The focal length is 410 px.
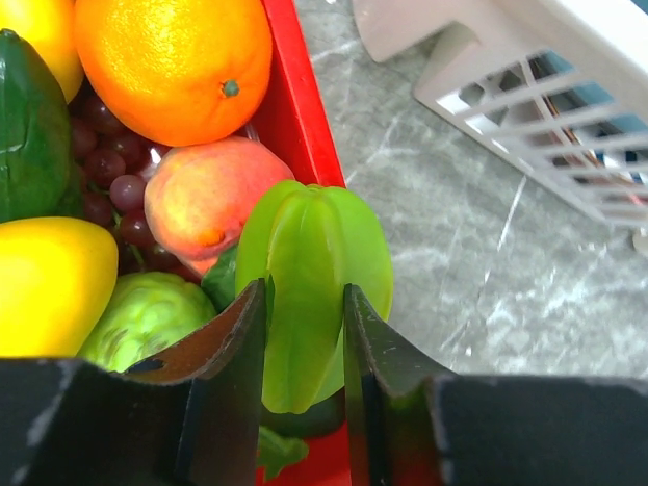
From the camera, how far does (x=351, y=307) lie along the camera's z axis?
11.8 cm

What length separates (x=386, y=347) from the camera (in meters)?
0.088

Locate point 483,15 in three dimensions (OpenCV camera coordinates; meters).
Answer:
(0.061, -0.087, 0.154)

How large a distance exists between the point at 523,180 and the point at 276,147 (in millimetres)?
192

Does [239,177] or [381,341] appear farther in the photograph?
[239,177]

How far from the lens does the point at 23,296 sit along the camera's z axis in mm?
116

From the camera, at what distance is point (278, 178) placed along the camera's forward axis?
186 mm

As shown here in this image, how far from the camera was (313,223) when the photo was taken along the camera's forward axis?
13.1 centimetres

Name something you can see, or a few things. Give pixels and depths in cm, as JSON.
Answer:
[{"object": "green ridged plastic star fruit", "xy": [315, 252], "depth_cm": 13.2}, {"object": "round toy orange", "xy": [171, 59], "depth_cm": 13.8}]

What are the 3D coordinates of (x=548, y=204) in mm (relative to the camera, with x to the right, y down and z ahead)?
(168, -29, 302)

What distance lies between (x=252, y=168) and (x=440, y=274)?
0.164 meters

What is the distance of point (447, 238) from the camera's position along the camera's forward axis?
28.4 centimetres

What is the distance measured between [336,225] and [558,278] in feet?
0.810

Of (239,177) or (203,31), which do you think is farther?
(239,177)

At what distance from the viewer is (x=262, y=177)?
0.593 ft

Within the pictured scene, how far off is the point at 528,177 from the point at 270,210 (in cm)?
22.8

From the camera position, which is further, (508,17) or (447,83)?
(447,83)

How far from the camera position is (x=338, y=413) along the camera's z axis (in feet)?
0.680
